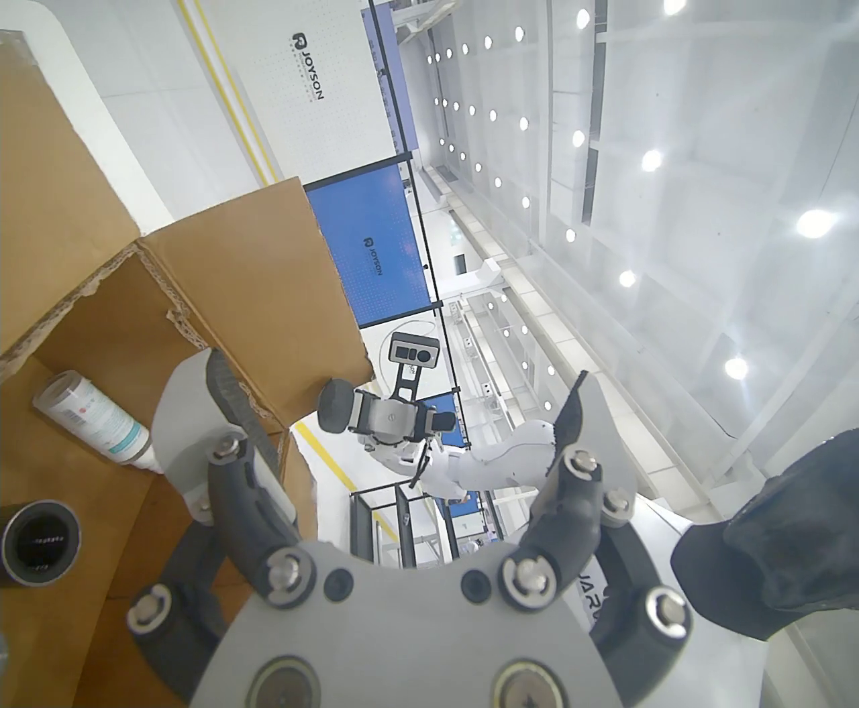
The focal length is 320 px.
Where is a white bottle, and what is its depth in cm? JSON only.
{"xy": [92, 419], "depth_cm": 25.7}
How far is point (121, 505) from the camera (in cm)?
29.1
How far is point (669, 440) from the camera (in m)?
4.53
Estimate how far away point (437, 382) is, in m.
4.53
